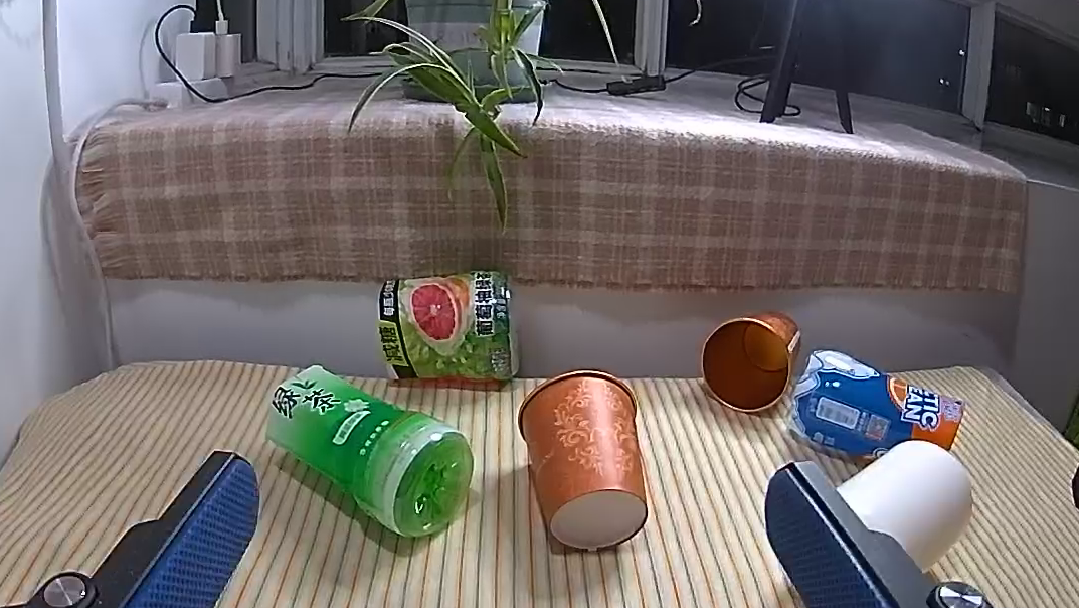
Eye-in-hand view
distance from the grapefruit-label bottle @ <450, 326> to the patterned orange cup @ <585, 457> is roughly 16.1 centimeters
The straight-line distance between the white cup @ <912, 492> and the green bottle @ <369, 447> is 27.4 centimeters.
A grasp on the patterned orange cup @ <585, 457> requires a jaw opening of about 6.0 centimeters.
